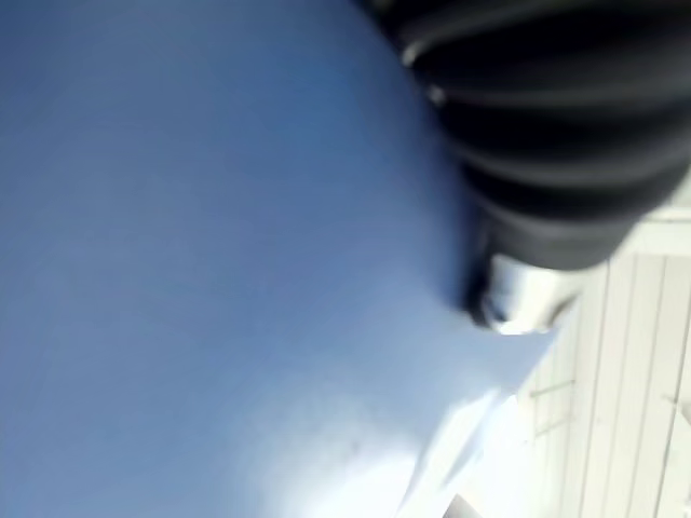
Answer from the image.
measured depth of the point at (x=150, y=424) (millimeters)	83
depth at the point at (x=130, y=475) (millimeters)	84
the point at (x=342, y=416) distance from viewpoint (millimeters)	141
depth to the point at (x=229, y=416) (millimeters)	99
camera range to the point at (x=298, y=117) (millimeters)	84
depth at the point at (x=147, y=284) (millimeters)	75
